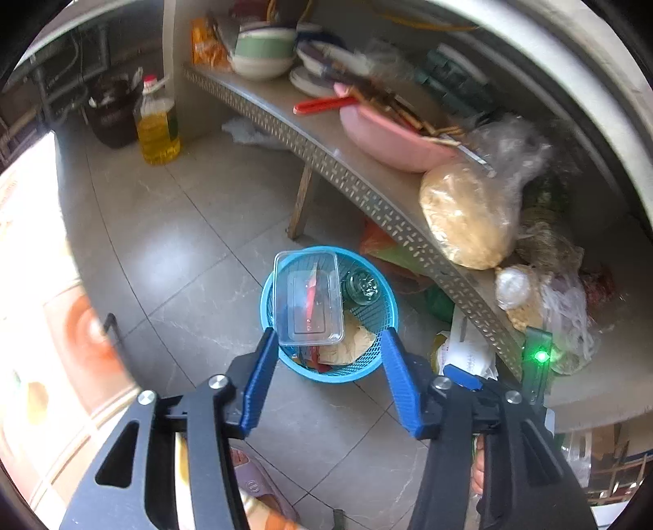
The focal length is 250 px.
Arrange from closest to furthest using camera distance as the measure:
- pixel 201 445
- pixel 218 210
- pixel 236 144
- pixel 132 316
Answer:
pixel 201 445
pixel 132 316
pixel 218 210
pixel 236 144

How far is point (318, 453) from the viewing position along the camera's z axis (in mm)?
488

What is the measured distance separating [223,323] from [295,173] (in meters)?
0.57

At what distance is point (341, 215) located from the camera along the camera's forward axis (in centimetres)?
78.1

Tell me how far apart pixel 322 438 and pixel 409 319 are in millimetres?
403

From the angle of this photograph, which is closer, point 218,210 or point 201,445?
point 201,445

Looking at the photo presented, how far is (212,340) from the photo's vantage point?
1.804 ft

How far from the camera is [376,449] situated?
1.709 feet

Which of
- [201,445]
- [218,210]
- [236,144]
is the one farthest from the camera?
[236,144]

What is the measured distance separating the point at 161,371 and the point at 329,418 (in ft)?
1.38

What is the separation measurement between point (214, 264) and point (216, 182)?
1.046ft

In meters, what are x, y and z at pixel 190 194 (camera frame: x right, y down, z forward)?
(-0.445, -0.266, 0.710)

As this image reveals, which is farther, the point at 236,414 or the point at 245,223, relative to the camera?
the point at 245,223

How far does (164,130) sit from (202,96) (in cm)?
20.1

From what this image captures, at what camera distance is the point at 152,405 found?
0.200 ft

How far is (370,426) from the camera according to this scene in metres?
0.55

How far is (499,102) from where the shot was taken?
0.35 meters

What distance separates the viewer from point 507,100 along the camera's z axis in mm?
336

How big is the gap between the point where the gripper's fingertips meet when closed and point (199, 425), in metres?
0.08

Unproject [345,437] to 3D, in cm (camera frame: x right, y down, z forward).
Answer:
(4.7, 39.2, 52.1)

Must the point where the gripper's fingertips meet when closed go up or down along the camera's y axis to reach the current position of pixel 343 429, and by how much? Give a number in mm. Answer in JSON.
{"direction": "down", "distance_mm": 336}

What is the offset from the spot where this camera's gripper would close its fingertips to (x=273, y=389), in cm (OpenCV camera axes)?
(-12.2, 23.0, 40.4)

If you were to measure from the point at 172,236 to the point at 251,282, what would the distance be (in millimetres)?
287

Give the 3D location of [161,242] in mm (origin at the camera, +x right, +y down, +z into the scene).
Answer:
(-480, -96, 615)

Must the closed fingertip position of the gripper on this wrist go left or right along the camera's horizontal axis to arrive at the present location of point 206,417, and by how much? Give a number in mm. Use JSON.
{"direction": "left", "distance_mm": 35}

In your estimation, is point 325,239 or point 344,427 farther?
point 325,239

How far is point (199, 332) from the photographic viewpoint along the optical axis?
1.796 feet
